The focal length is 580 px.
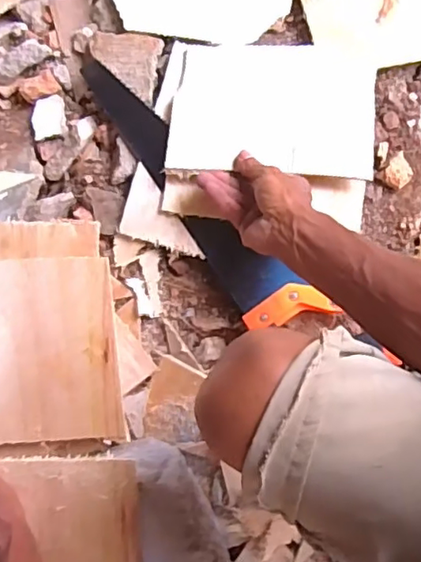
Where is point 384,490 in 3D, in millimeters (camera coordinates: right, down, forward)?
(106, 127, 353)

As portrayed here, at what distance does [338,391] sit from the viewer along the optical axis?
0.37 m

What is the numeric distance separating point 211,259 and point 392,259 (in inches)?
9.34

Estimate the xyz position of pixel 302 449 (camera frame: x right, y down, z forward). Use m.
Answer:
(0.058, 0.105, 0.364)

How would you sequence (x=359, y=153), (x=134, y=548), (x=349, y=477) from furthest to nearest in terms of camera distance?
(x=359, y=153) > (x=134, y=548) > (x=349, y=477)

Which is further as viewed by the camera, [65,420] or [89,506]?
[65,420]

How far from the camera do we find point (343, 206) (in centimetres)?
61.7

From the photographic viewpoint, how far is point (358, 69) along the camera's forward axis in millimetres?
624

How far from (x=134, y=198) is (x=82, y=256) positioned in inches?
3.55

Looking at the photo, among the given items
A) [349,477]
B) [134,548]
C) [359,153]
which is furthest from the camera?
[359,153]

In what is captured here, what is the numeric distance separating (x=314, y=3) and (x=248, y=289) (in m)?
0.33

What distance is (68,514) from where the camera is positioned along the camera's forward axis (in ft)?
1.81

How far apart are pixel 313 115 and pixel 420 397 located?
0.35m

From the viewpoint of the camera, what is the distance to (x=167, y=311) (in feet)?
2.13

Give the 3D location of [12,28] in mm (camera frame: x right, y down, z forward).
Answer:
(-235, -299, 685)

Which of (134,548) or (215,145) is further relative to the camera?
(215,145)

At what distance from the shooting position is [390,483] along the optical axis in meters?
0.35

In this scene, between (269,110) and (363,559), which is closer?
(363,559)

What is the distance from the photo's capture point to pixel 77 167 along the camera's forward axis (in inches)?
26.88

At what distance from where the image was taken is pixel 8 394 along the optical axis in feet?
2.00

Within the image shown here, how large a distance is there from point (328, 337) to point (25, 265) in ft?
1.14

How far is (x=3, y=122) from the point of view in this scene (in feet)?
2.27

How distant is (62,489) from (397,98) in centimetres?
54.2
